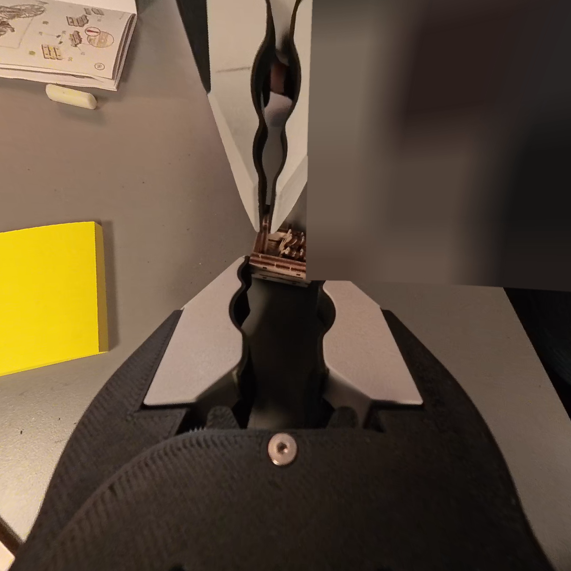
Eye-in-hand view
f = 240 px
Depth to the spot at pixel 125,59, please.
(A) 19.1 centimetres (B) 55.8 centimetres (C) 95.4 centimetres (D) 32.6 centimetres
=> A
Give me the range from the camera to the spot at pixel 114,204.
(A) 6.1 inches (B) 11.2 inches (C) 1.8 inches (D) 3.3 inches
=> A
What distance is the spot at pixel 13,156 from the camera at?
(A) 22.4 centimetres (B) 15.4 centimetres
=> B
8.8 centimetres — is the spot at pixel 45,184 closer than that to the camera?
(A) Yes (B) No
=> B
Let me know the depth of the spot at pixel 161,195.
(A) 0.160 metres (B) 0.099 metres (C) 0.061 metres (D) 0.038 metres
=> A
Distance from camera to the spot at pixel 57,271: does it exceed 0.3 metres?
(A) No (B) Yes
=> A
